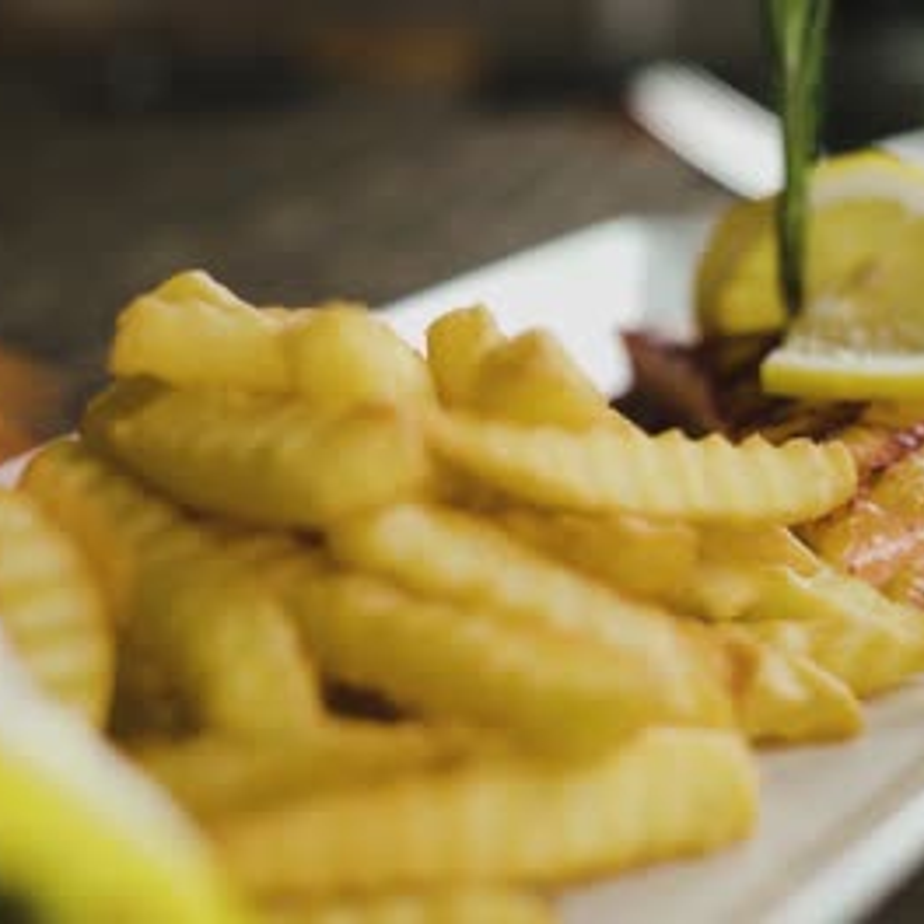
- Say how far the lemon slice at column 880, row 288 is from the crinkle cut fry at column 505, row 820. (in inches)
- That's roughly 8.9 inches.
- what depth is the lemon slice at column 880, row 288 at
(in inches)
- 27.0 inches.
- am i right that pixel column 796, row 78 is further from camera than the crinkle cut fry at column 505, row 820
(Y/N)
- Y
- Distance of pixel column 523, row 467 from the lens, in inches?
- Around 20.7 inches.
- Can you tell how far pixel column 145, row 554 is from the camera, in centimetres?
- 53.0 centimetres from the camera.
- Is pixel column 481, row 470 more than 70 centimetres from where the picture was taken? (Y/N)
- N
